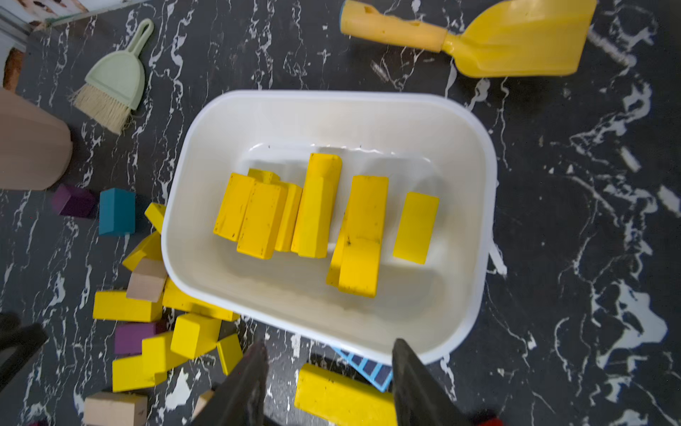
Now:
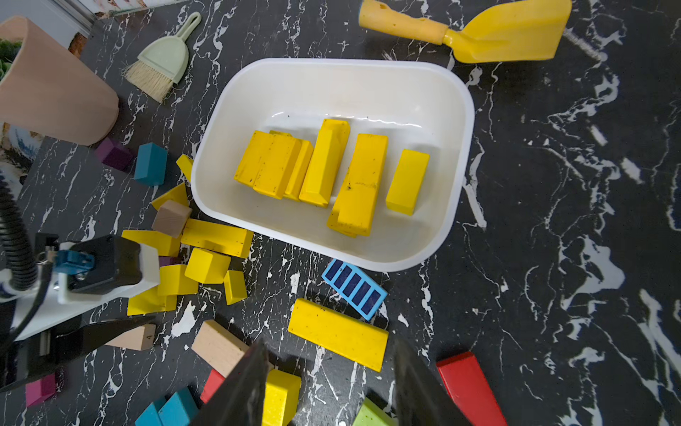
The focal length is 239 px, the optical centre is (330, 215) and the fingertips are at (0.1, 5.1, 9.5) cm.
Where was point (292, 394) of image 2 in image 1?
out of view
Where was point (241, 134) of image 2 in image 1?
[217, 176]
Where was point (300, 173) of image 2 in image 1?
[289, 223]
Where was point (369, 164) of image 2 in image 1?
[370, 213]
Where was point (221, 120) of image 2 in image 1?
[190, 166]
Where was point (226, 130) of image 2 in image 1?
[197, 179]
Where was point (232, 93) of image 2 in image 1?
[199, 132]
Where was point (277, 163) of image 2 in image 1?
[261, 219]
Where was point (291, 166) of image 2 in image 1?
[278, 220]
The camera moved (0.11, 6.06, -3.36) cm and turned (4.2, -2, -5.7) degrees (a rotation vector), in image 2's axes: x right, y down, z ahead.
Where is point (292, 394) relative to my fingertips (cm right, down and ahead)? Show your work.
In image 1: out of view, so can't triangulate
Depth ~ 21.3 cm
Right of the camera ~ -3.3 cm
Down from the camera ~ 14.9 cm
From the fingertips = (right, down, depth) - fingertips = (-3.3, 14.9, 21.3) - (0.1, 5.1, 9.5) = (-3.4, 9.8, 11.8) cm
Between the fingers? no
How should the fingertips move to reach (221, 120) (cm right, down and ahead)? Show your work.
In image 1: (190, 166)
Lens distortion: small
Without the rotation = (190, 166) rotated by (-4.2, 2, 5.7) degrees = (207, 172)
Disparity in y = 172 - 120 = 52 px
Pixels from centre = 172 - 215 = -43 px
Depth = (focal length * move down - pixels from centre * move ahead) / disparity = (239 * 6.06 - (-43) * (-3.36)) / 52 = (1448.34 - 144.48) / 52 = 1303.86 / 52 = 25.1 cm
Right of the camera ~ -11.5 cm
Down from the camera ~ -9.3 cm
From the fingertips = (right, down, depth) - fingertips = (-11.5, -9.3, 25.1) - (0.1, 5.1, 9.5) = (-11.6, -14.4, 15.6) cm
Between the fingers? no
